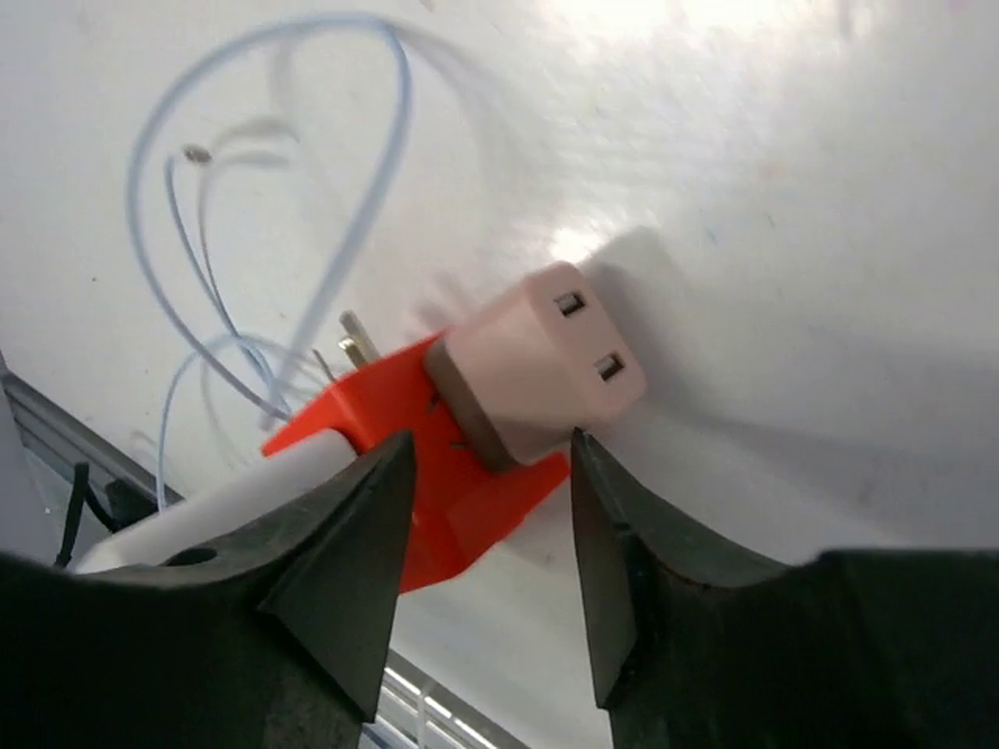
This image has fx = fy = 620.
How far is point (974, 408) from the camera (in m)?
0.12
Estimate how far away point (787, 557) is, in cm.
16.1
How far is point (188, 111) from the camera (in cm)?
24.8
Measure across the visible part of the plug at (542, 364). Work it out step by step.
Real span ≈ 4.8 cm
Endpoints: (456, 418), (612, 322)
Span in the image = √((612 − 456)² + (418 − 322)²) = 183 px
